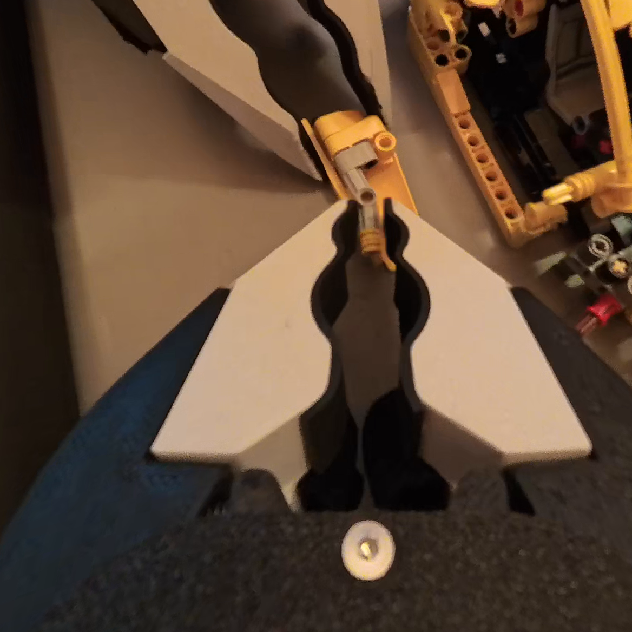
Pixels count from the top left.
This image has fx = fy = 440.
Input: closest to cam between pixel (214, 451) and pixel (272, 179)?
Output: pixel (214, 451)
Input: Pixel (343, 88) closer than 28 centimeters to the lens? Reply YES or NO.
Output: YES
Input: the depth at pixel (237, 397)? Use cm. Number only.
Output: 7.7
